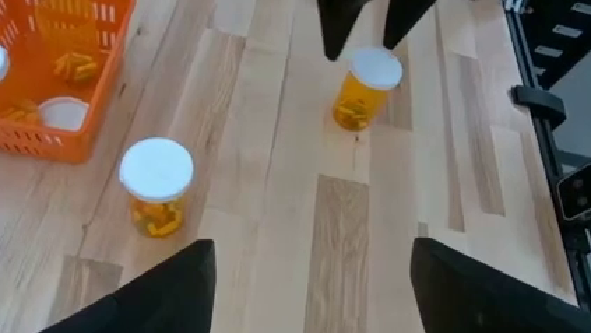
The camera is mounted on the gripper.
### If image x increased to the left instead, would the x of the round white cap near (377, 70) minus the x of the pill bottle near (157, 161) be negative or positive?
negative

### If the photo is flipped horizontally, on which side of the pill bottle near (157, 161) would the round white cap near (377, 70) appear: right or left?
left

